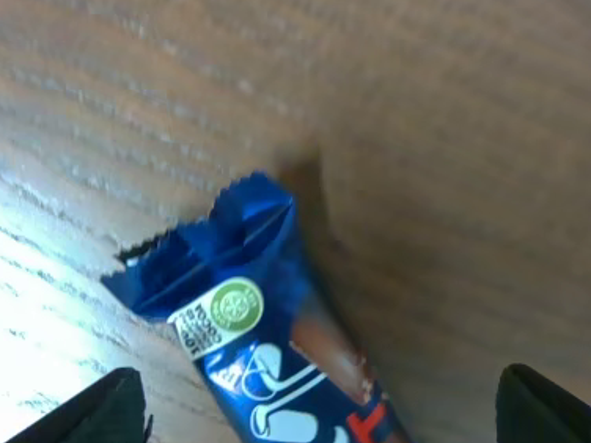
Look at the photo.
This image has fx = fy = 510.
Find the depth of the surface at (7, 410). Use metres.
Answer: 0.119 metres
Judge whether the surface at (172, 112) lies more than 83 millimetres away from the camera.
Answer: yep
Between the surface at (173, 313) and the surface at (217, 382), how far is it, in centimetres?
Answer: 1.6 centimetres
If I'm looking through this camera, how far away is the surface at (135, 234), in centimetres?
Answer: 11.4 centimetres
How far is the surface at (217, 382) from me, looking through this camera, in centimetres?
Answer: 9.5 centimetres
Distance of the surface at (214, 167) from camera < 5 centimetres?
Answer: nope
